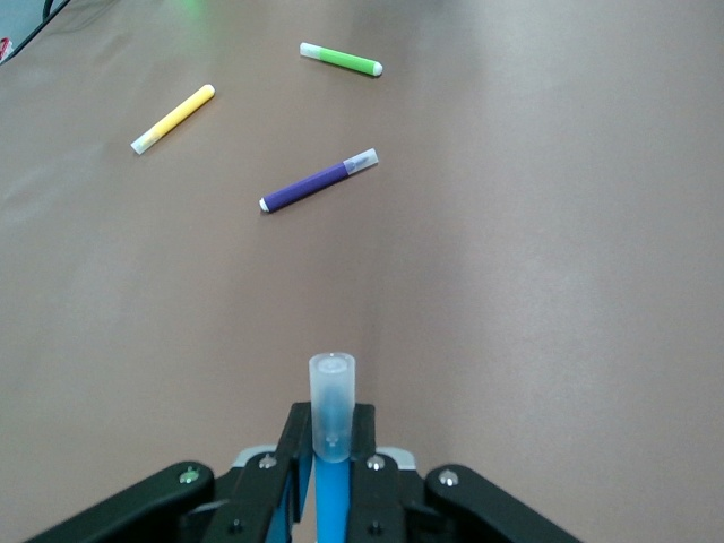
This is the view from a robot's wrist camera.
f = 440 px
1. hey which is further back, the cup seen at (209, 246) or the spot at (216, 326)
I'd need a view that shows the cup, and this one doesn't.
2. Estimate how far from the lens the spot at (610, 462) is.
Maybe 284 mm.
